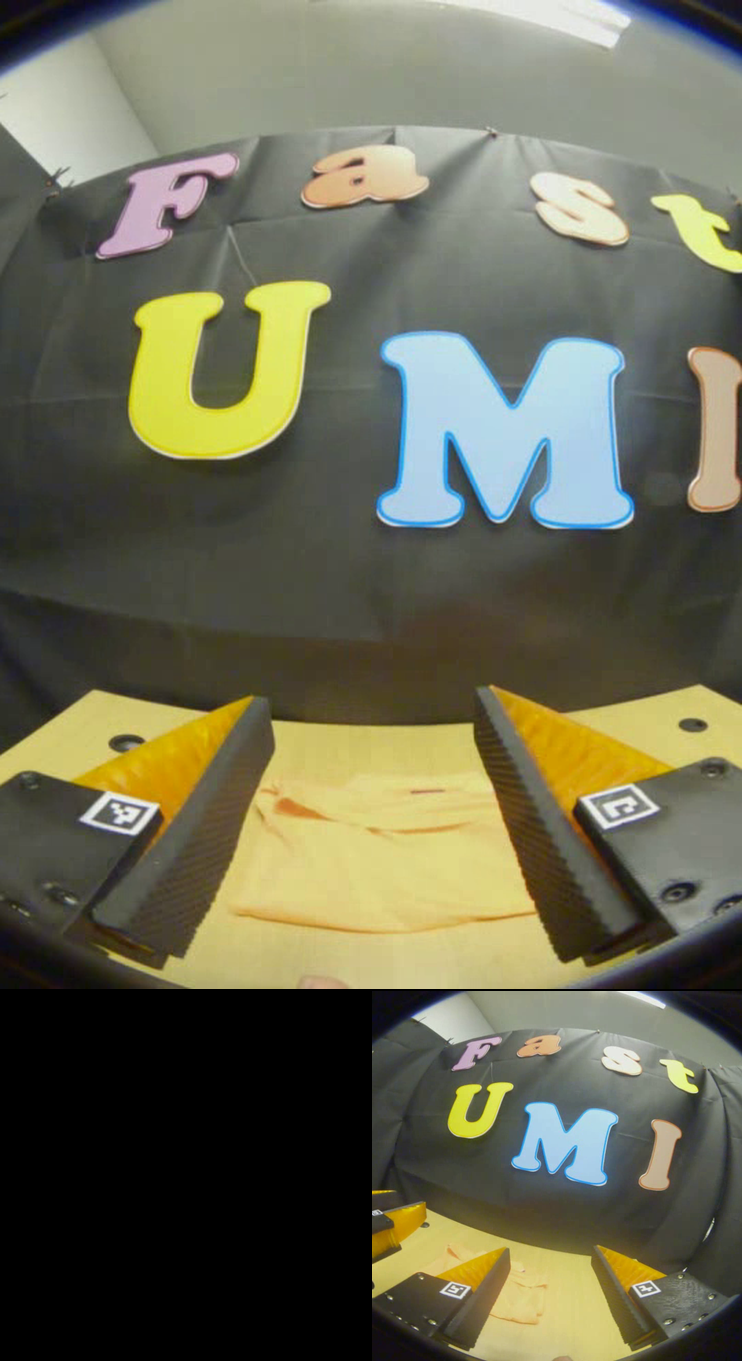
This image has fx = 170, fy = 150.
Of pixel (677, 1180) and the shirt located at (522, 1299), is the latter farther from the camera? No
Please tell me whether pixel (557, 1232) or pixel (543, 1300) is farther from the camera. Pixel (557, 1232) sits farther back.
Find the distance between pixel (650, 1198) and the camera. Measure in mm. It's roughly 569 millimeters from the lens.
